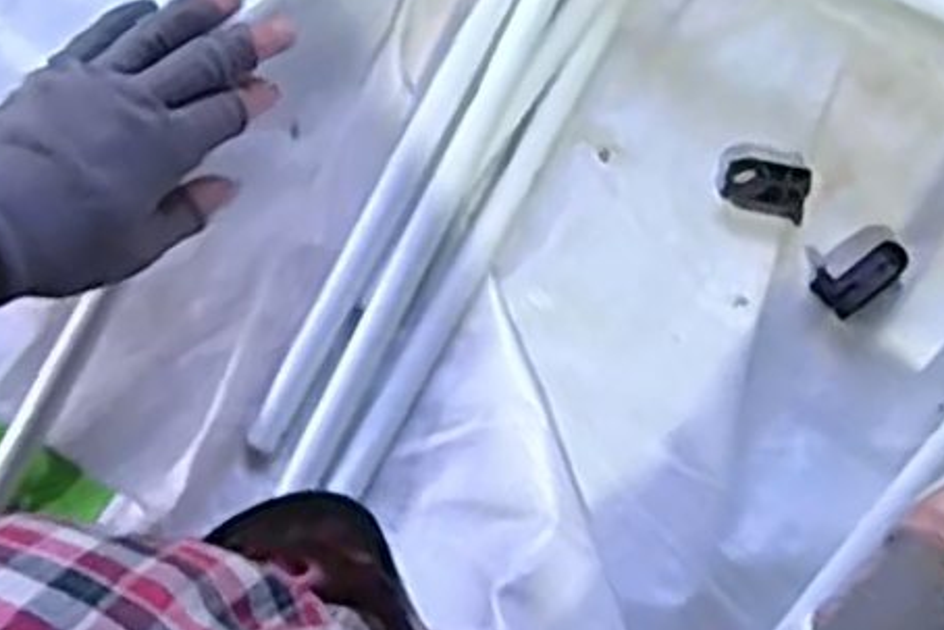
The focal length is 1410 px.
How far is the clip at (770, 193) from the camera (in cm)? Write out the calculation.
Edge pixels: (718, 172), (809, 196)
Actual size ~ 4.5 cm
Size in the image = sqrt((809 - 718)**2 + (196 - 172)**2) = 94 px
Distance = focal length * actual size / size in the image = 1410 * 4.5 / 94 = 67.5 cm
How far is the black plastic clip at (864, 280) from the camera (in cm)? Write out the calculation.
Edge pixels: (810, 293), (908, 257)
Actual size ~ 5.0 cm
Size in the image = sqrt((908 - 810)**2 + (293 - 257)**2) = 104 px
Distance = focal length * actual size / size in the image = 1410 * 5.0 / 104 = 67.8 cm
